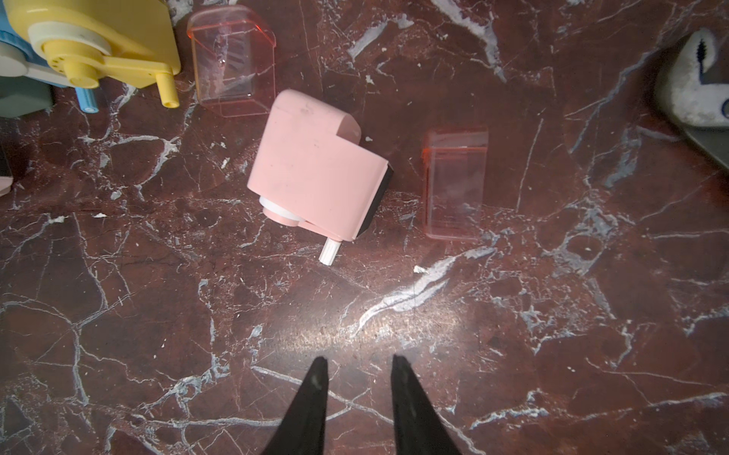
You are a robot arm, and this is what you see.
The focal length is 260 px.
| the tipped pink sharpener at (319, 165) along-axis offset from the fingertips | 83 mm |
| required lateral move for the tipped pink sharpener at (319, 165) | left |
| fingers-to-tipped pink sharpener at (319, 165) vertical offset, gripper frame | up 50 mm |
